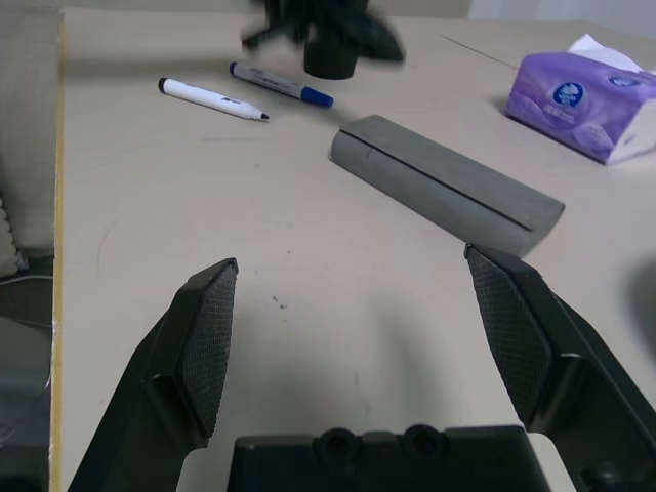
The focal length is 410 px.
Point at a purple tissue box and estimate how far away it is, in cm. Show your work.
Position in the image: (596, 107)
Edge pixels: (576, 147), (597, 62)
Span in the image = √((597 − 576)² + (147 − 62)²) = 88 px
Physical span ≈ 8.0 cm
Distance = focal length × physical span ÷ span in the image = 410 × 8.0 ÷ 88 = 37.3 cm
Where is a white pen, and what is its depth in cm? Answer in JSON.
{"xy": [206, 97], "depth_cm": 36.9}
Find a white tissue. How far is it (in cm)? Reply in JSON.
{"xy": [586, 46], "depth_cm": 41.5}
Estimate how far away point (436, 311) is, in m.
0.211
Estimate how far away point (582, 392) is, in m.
0.078
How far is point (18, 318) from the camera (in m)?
1.048
